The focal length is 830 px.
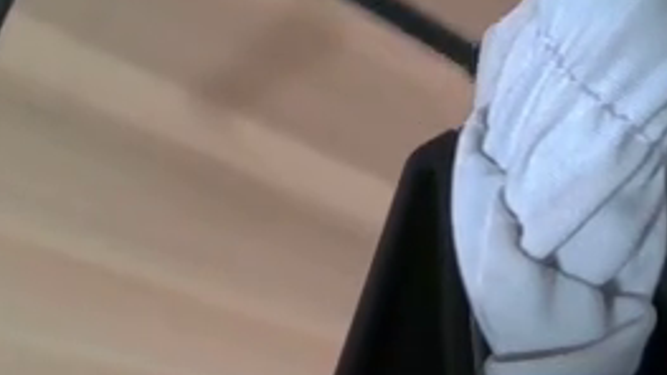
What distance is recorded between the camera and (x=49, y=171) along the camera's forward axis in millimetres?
907

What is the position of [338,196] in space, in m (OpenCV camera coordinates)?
(0.007, 0.010, 0.963)

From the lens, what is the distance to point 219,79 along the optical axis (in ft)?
2.763

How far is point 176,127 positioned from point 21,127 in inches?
5.90

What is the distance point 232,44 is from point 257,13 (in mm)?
39

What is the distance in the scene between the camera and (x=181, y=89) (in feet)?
2.752

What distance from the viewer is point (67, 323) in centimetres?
105.8

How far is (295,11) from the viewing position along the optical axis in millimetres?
820

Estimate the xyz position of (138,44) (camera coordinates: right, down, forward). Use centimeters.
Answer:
(-18.1, -13.5, 80.8)

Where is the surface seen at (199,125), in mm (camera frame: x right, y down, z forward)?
(-136, -64, 878)

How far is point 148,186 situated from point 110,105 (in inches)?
4.27

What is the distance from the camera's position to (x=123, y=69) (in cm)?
82.4

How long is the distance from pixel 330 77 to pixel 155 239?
0.285 m

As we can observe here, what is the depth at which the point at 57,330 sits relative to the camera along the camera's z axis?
1069mm

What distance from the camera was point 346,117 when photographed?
0.890 meters

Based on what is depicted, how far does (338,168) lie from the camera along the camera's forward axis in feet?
3.017
